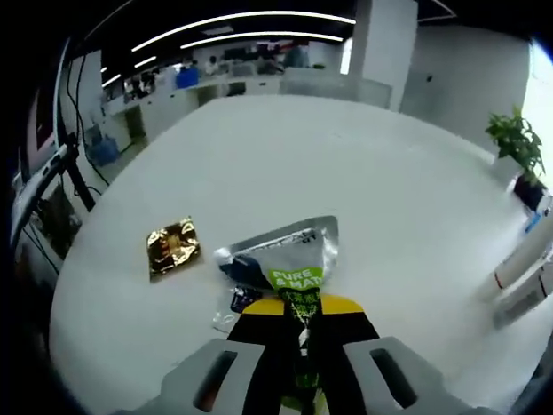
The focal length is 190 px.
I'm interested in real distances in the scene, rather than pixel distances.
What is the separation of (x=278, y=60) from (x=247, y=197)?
4.548 m

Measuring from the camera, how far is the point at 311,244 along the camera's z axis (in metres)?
0.139

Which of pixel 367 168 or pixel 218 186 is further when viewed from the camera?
pixel 367 168

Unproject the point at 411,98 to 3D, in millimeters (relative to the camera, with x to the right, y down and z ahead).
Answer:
(2096, -1815, 2064)

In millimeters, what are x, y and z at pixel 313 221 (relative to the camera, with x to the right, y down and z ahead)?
(33, 12, 163)

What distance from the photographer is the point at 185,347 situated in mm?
103

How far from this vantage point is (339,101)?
0.741 metres

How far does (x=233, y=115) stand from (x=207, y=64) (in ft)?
15.859

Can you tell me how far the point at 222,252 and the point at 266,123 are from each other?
1.256 feet

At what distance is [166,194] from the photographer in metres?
0.238

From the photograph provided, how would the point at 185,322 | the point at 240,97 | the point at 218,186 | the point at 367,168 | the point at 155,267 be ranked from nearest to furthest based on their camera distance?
the point at 185,322 < the point at 155,267 < the point at 218,186 < the point at 367,168 < the point at 240,97

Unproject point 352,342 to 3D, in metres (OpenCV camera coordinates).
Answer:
(0.029, 0.053, 0.055)

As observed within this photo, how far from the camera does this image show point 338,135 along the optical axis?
15.24 inches

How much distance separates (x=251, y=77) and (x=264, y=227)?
227.1cm

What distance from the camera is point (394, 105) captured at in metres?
1.990

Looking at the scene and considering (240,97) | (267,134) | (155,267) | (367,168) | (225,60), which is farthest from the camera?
(225,60)

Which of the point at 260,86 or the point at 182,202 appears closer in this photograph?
the point at 182,202

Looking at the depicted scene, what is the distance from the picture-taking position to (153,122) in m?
1.946

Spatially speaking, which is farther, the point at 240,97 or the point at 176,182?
the point at 240,97

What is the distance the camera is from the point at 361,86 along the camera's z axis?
4.213 ft

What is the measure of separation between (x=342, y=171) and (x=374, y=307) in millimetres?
202

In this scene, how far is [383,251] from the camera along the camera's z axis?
0.542ft

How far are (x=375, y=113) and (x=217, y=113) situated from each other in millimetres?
625
